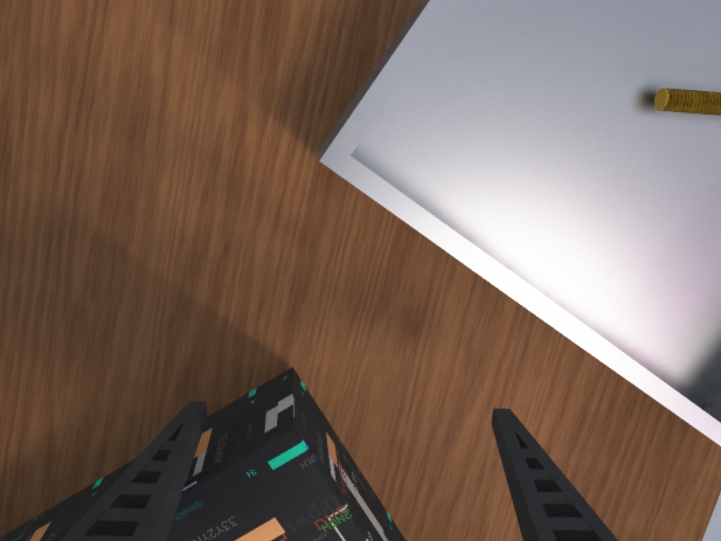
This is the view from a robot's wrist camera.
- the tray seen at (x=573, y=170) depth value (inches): 6.7
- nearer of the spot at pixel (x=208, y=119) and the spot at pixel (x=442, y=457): spot at pixel (x=208, y=119)
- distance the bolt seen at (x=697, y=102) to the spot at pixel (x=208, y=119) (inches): 5.0
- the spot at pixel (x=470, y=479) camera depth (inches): 7.5
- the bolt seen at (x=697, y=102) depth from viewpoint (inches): 6.4
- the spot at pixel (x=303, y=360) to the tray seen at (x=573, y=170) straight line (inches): 3.6
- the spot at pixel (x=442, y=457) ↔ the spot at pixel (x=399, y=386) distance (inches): 1.1
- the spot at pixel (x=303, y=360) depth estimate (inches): 7.0
